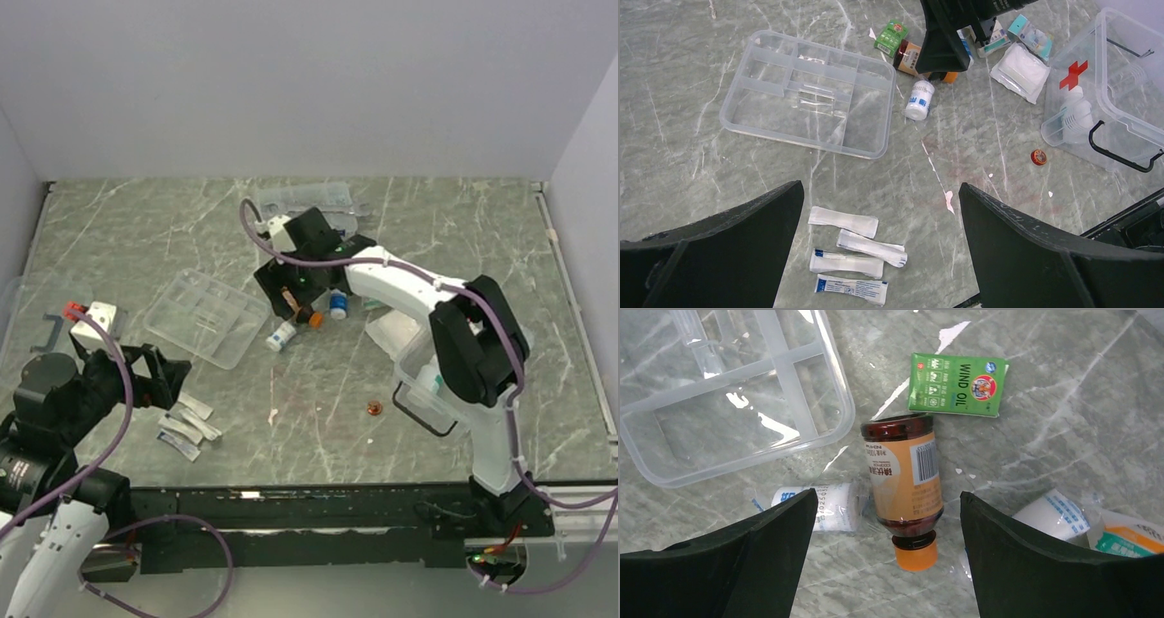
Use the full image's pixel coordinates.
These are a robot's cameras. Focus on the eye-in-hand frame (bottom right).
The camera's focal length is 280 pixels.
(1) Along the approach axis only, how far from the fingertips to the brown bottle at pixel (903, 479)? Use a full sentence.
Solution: Looking down the gripper's axis, the fingertips are behind the brown bottle at pixel (903, 479) by 1.2 cm.
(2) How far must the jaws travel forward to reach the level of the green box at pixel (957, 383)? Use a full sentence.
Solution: The forward distance from the fingertips along the gripper's pointing direction to the green box at pixel (957, 383) is 6.3 cm.
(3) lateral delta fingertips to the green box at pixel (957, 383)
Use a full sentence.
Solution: Measured left/right from the fingertips, the green box at pixel (957, 383) sits 4.2 cm to the right.
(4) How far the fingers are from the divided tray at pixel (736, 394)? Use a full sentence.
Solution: The divided tray at pixel (736, 394) is located 13.7 cm from the end effector's fingertips.
